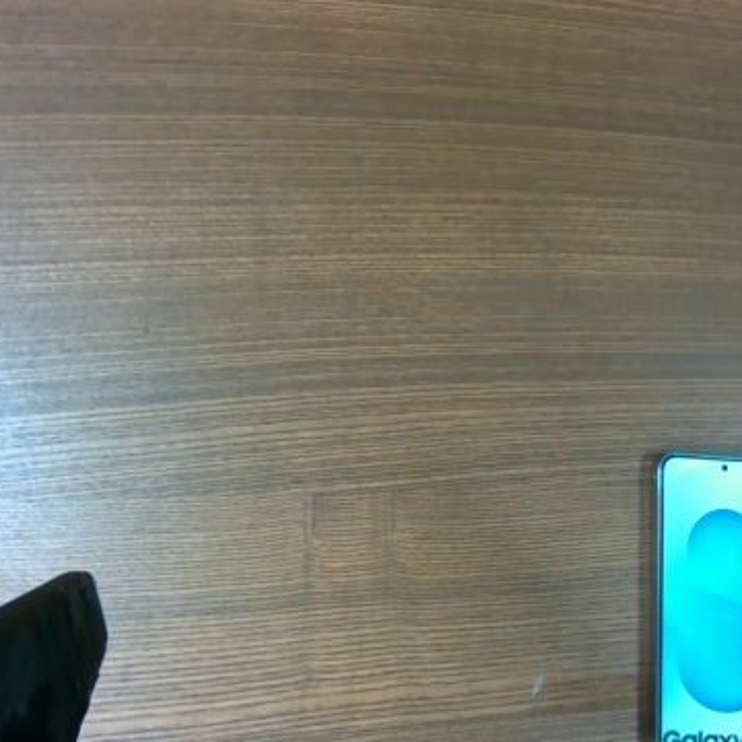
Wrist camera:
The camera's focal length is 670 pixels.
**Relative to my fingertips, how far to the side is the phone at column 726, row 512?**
right 6 inches

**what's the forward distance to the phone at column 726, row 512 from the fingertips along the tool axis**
roughly 8 inches

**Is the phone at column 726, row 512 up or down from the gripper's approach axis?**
down

